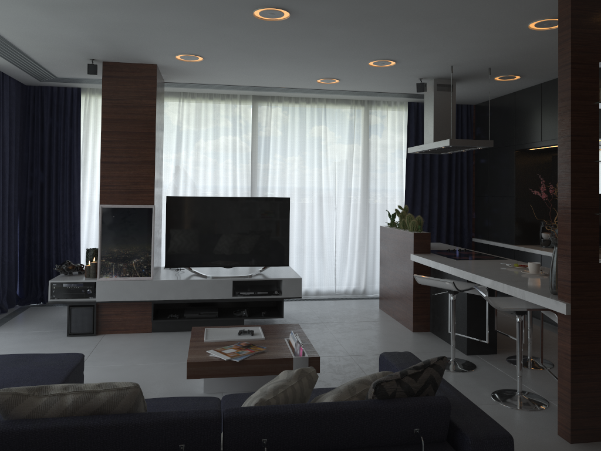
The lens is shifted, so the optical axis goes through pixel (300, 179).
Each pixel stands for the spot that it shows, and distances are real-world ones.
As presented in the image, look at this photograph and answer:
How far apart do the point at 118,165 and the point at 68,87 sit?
1.90 meters

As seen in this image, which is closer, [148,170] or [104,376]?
[104,376]

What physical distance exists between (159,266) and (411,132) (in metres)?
3.61

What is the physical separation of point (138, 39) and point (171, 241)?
197 centimetres

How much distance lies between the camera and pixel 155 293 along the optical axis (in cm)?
486

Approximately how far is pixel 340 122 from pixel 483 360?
352 centimetres

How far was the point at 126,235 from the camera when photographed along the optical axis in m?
4.86

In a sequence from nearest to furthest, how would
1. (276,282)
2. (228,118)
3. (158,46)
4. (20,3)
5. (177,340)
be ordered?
(20,3), (158,46), (177,340), (276,282), (228,118)

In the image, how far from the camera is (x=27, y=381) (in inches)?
109

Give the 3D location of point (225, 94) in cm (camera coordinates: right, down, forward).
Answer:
(-96, -107, 658)

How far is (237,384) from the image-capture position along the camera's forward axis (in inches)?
137

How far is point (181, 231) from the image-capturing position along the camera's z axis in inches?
201

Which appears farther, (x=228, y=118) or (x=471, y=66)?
(x=228, y=118)

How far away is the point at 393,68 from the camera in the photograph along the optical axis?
16.4ft

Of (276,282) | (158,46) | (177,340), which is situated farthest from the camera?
(276,282)

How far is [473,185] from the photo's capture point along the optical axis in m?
6.99

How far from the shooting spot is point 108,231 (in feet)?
15.9

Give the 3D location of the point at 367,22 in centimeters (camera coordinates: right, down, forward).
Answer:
(47, -111, 366)

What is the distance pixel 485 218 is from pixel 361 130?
195cm

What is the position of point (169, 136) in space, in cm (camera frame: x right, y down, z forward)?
(-162, -53, 643)

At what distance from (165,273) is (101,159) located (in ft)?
4.30

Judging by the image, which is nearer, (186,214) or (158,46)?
(158,46)

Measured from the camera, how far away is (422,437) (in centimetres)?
188
